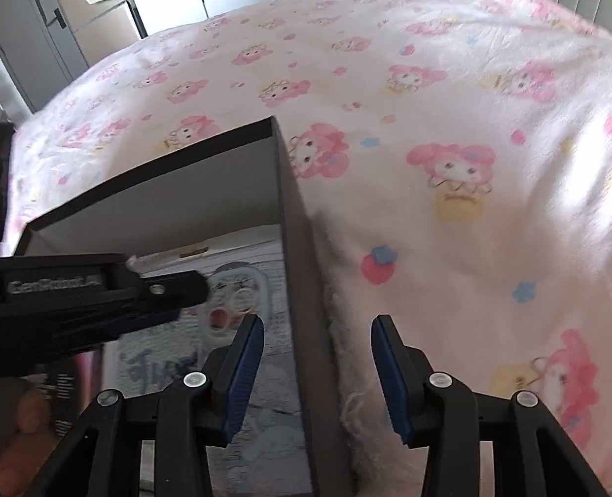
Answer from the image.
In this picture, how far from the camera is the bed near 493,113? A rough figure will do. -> 10 inches
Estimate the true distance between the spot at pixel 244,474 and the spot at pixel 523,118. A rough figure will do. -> 14 inches
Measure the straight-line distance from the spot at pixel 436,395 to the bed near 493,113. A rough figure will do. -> 12 inches
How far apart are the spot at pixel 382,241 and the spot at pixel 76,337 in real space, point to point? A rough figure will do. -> 8 inches
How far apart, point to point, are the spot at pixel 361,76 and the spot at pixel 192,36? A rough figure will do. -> 25 inches
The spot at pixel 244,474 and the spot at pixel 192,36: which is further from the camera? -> the spot at pixel 192,36
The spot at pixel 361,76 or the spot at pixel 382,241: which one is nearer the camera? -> the spot at pixel 382,241
